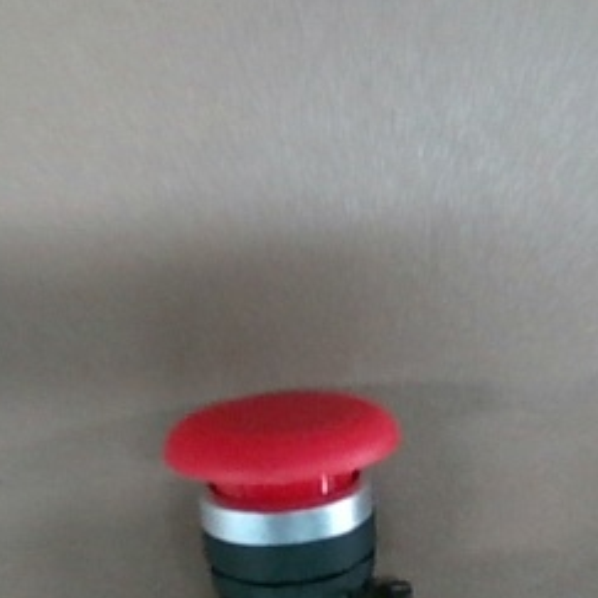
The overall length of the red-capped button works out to 36 mm.
